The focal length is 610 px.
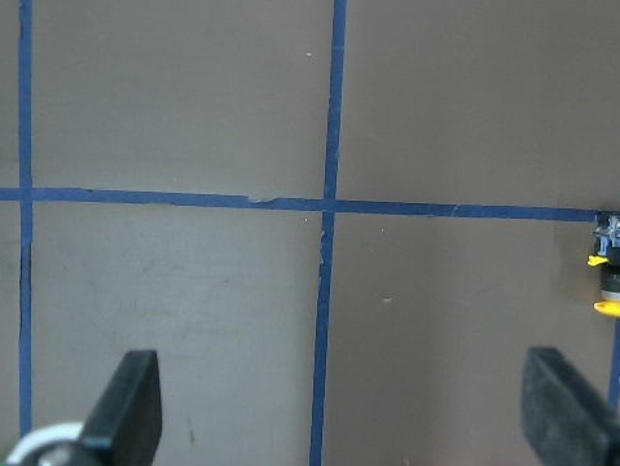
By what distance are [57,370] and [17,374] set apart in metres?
0.033

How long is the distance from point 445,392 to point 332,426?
9.6 cm

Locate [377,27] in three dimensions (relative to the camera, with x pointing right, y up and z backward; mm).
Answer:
(51, 155, -455)

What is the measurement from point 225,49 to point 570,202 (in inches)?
11.50

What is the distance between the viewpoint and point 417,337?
48.9cm

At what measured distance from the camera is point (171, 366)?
48.9cm

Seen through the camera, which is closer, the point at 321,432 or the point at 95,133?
the point at 95,133

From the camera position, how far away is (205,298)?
48.2 centimetres

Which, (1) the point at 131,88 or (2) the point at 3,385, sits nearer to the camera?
(1) the point at 131,88

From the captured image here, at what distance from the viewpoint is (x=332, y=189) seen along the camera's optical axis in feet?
1.548

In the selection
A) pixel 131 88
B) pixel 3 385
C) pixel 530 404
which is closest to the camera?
pixel 530 404

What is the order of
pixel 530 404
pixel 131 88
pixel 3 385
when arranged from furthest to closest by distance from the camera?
1. pixel 3 385
2. pixel 131 88
3. pixel 530 404

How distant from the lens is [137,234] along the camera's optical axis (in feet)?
1.555

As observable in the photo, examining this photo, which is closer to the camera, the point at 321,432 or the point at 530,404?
the point at 530,404

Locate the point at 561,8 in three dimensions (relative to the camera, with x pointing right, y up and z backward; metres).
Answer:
(0.189, 0.170, -0.456)

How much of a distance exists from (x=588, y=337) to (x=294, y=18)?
0.342 m

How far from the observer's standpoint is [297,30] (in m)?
0.455

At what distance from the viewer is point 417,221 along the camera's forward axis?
476mm

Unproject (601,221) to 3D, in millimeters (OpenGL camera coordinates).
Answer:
(223, 9, -468)

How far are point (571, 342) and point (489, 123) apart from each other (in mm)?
188

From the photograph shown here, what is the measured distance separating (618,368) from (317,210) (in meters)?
0.275

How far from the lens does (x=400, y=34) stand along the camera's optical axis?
17.97 inches

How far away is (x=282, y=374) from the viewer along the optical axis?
49.1 centimetres
